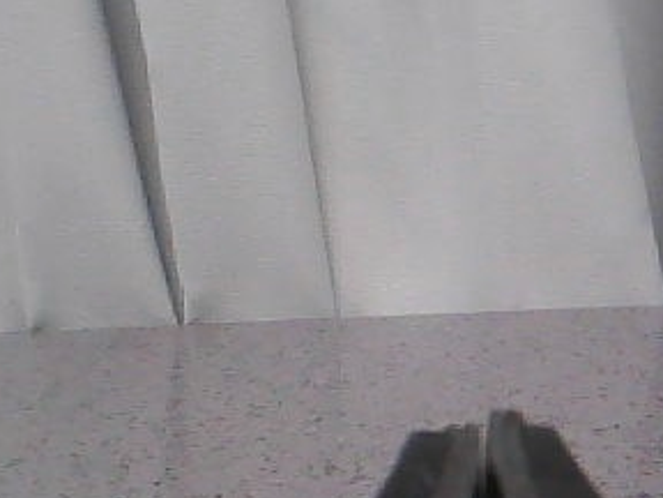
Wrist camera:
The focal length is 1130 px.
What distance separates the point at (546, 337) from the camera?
58.0 cm
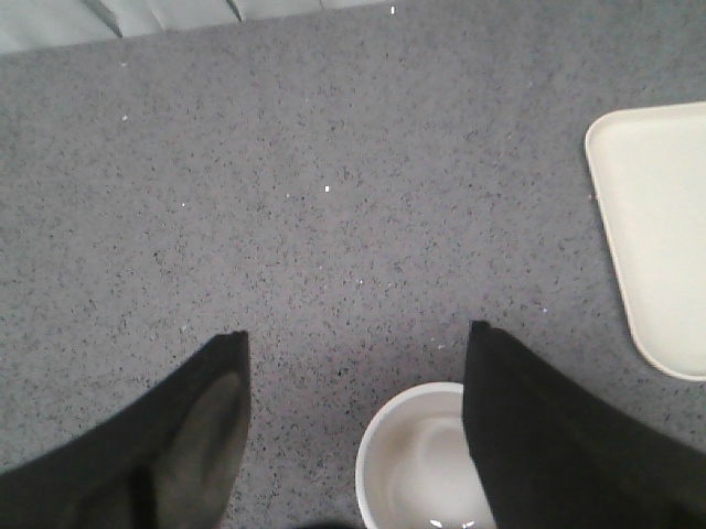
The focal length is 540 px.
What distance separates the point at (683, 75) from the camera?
46.2 cm
